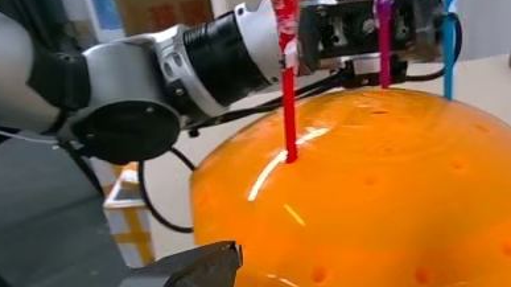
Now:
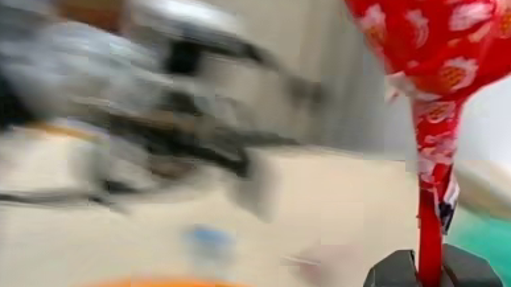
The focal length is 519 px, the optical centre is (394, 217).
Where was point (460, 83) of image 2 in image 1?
moved
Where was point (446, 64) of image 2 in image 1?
moved
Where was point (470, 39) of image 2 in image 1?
moved
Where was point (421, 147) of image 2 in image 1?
moved
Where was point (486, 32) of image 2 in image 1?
moved
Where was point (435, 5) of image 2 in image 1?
moved
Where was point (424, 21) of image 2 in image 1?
moved
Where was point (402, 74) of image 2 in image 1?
moved
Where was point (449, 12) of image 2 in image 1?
moved
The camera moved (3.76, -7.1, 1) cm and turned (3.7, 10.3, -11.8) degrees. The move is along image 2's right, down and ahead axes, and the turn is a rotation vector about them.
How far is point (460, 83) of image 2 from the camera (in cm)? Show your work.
Same point in image 1: it moved, so can't triangulate
Depth by eye ≈ 7.7 cm
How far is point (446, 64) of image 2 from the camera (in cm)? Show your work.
Same point in image 1: it moved, so can't triangulate
Depth by eye ≈ 7.6 cm
